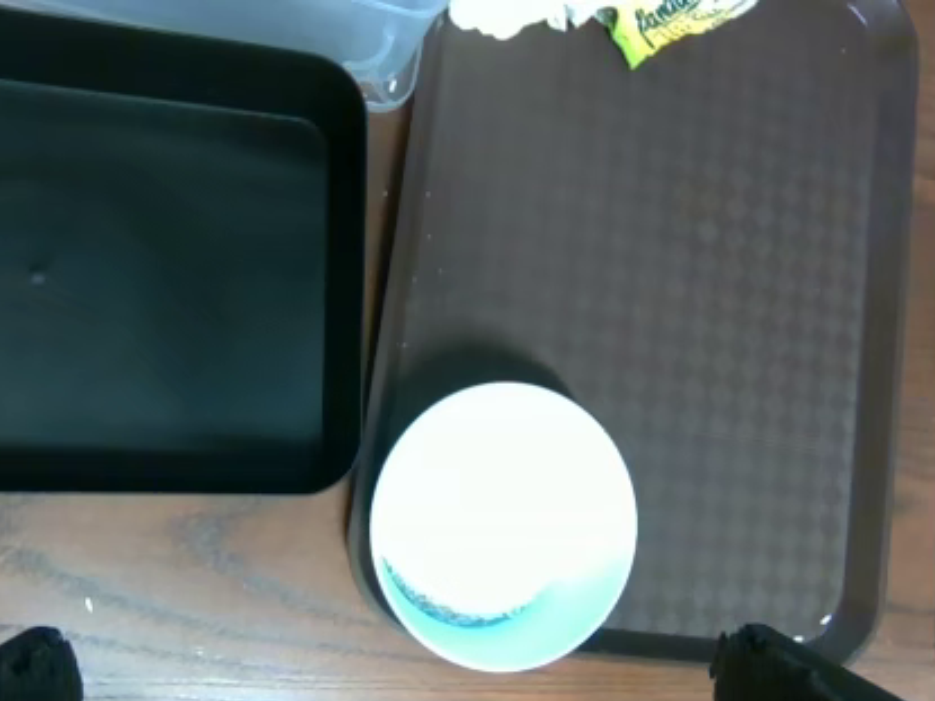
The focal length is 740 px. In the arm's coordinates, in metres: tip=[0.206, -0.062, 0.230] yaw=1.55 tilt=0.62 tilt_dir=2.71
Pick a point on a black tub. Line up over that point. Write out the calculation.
Black tub: at (14, 210)
Going straight down, the gripper lands at: (240, 536)
Offset right in the picture ≈ -0.099 m
Offset up in the picture ≈ 0.136 m
Picture right, in the arm's axes = (cos(yaw), sin(yaw)) = (cos(1.55), sin(1.55)) = (0.021, 1.000)
Picture up, in the arm's axes = (-sin(yaw), cos(yaw)) = (-1.000, 0.021)
Move = offset right × picture right + offset up × picture up = -0.099 × (0.021, 1.000) + 0.136 × (-1.000, 0.021) = (-0.138, -0.096) m
Goal = tip + move = (0.206, -0.062) + (-0.138, -0.096) = (0.068, -0.158) m
Distance to move = √((-0.138)² + (-0.096)²) = 0.168 m
Lined up before the move (within 0.02 m)? 0.168 ≥ 0.02, so no
